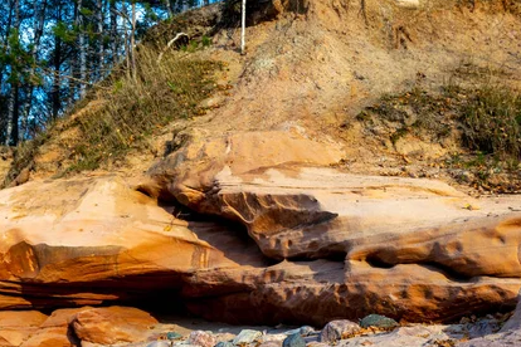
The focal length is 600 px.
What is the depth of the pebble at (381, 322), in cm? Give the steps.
Endpoints: (360, 320), (398, 323)
Real span ~ 29.6 cm
Apparent span = sqrt((398 - 360)**2 + (323 - 320)**2) = 38 px
Depth = focal length * real span / apparent span = 600 * 29.6 / 38 = 467.4 cm
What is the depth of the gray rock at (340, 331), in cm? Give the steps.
Endpoints: (320, 337), (359, 324)
Real span ~ 30.8 cm
Apparent span = sqrt((359 - 320)**2 + (337 - 324)**2) = 41 px
Depth = focal length * real span / apparent span = 600 * 30.8 / 41 = 450.7 cm
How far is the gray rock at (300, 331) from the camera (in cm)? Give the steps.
Endpoints: (287, 332), (317, 332)
Real span ~ 25.2 cm
Apparent span = 317 - 287 = 30 px
Depth = focal length * real span / apparent span = 600 * 25.2 / 30 = 504.0 cm
